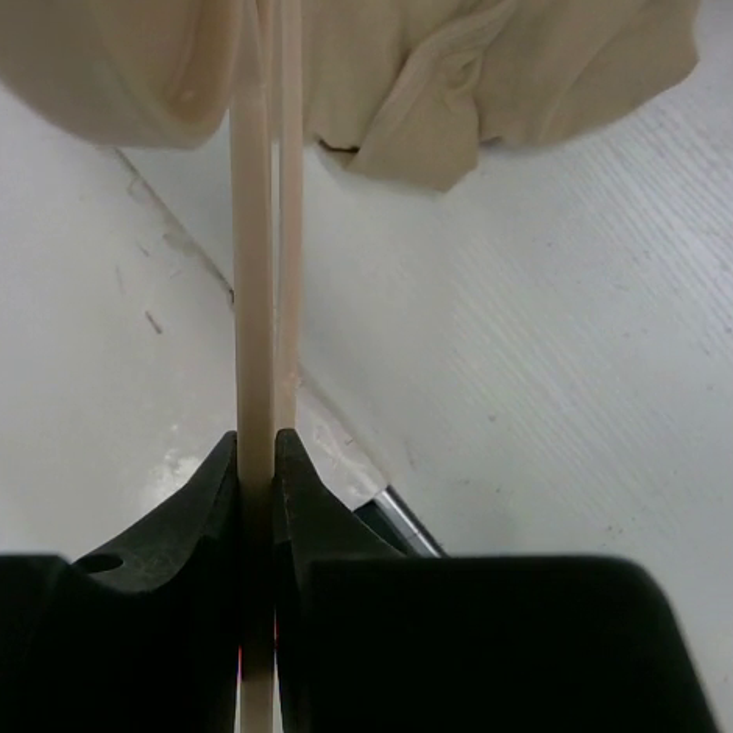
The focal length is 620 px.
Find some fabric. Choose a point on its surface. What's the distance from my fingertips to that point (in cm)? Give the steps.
Where the fingertips would meet: pixel (263, 443), depth ≈ 14.9 cm
Fabric: pixel (423, 74), depth ≈ 26.6 cm
Ahead = object depth - fingertip depth = 26.6 - 14.9 = 11.7 cm
Right of the fingertips ≈ 6.5 cm
Down from the fingertips ≈ -14.5 cm
Distance = √(ahead² + right² + down²) = √(11.7² + 6.5² + (-14.5)²) = 19.7 cm
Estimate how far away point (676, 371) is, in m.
0.315
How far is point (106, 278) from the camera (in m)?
0.406
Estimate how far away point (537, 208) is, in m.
0.320
